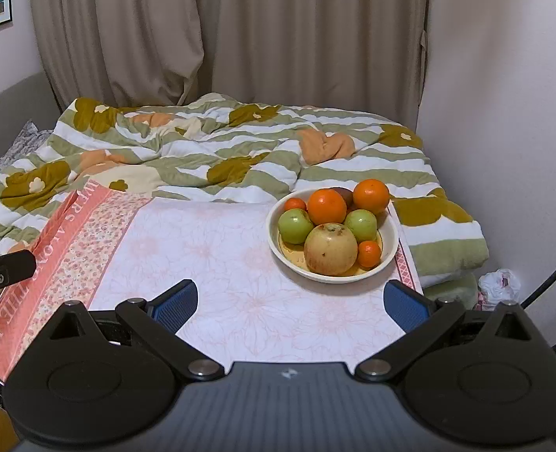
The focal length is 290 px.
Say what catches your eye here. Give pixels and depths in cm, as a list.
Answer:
- speckled yellow apple (330, 248): 36.8 cm
- desk (226, 286): 39.5 cm

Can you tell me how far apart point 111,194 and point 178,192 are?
0.300 meters

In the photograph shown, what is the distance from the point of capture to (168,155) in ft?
3.409

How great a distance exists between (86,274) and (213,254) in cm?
22.2

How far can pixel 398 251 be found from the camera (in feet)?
1.410

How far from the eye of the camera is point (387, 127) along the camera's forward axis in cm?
115.6

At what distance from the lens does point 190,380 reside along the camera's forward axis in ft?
0.187

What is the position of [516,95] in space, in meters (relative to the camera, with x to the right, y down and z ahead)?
(0.699, -0.374, 0.579)

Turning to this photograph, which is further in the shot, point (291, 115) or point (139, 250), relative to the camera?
point (291, 115)

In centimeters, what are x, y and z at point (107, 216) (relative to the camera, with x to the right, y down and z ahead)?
(-33.1, -1.5, 50.0)

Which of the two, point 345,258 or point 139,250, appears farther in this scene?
point 139,250

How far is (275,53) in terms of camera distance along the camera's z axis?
4.245 ft

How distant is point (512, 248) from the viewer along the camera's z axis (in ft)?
2.190

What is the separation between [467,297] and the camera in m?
0.636

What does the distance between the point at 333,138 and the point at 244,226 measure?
676mm

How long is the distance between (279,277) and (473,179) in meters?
0.880

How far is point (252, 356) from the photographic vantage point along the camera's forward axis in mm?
320

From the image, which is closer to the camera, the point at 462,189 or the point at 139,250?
the point at 139,250
